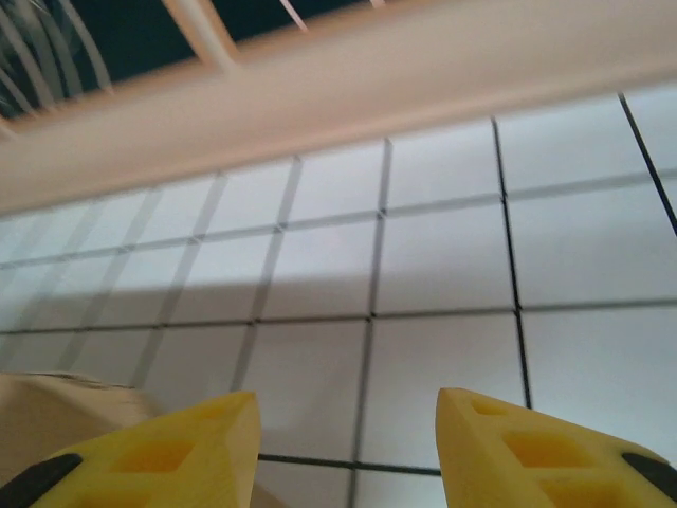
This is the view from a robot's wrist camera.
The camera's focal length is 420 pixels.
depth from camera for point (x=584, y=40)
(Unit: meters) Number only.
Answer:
0.350
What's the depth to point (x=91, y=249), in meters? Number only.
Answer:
0.493
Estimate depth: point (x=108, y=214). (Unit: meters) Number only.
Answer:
0.527
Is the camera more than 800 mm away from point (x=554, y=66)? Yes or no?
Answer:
no
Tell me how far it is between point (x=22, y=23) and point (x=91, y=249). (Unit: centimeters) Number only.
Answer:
23.8
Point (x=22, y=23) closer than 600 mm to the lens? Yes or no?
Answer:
yes
